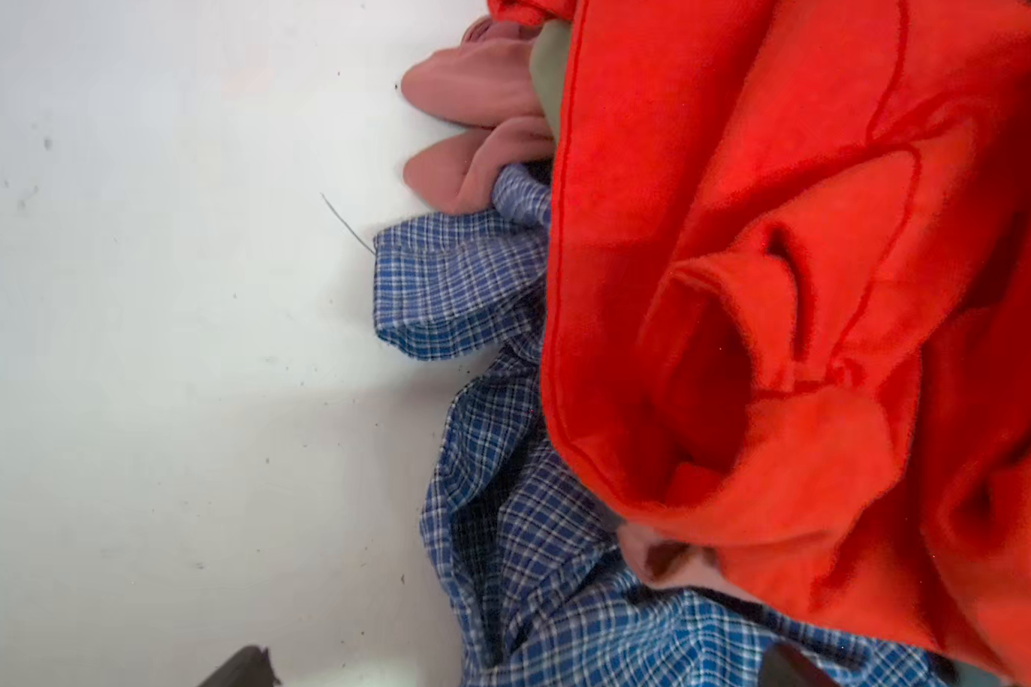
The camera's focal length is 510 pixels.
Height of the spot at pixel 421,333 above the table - 38 millimetres
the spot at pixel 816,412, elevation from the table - 131 millimetres
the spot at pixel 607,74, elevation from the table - 107 millimetres
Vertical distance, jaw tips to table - 101 millimetres
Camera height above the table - 206 millimetres
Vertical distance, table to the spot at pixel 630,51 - 111 millimetres
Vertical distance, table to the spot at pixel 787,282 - 129 millimetres
